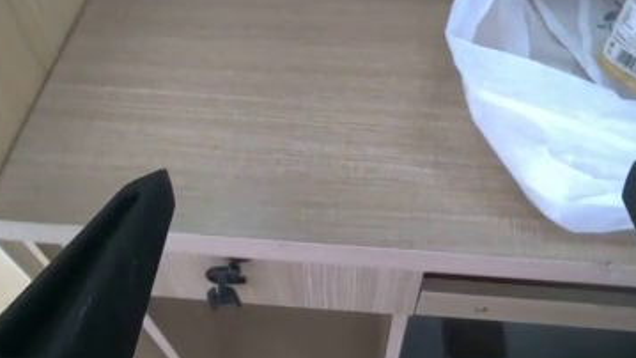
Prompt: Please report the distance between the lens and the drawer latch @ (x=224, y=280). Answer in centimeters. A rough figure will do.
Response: 43 cm

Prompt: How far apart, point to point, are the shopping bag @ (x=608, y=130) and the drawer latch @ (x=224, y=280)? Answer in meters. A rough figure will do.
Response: 0.28 m

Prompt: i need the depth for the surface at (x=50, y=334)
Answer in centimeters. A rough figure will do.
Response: 9 cm

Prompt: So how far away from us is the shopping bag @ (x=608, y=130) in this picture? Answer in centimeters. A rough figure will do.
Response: 35 cm

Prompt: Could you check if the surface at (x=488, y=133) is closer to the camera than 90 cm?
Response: Yes

